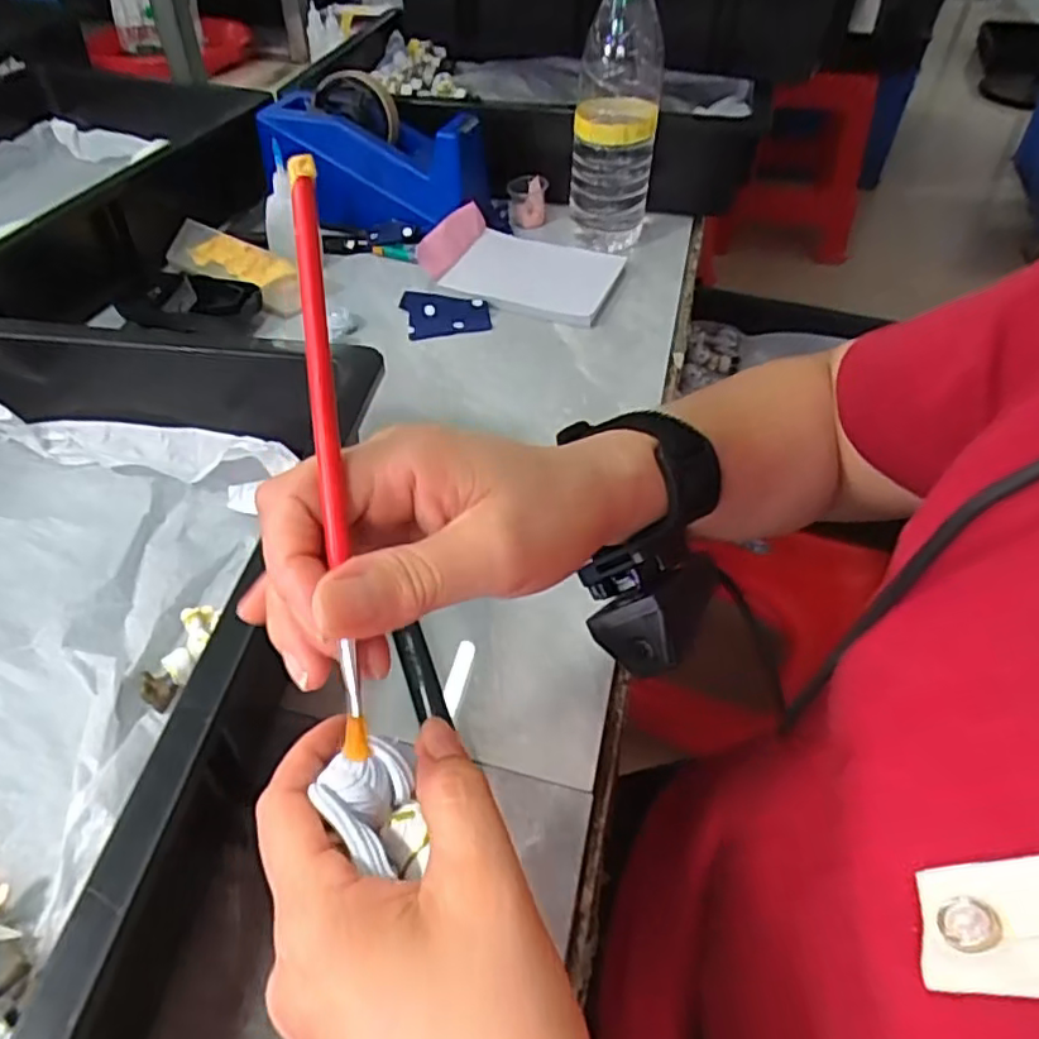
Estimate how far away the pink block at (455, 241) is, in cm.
61.0
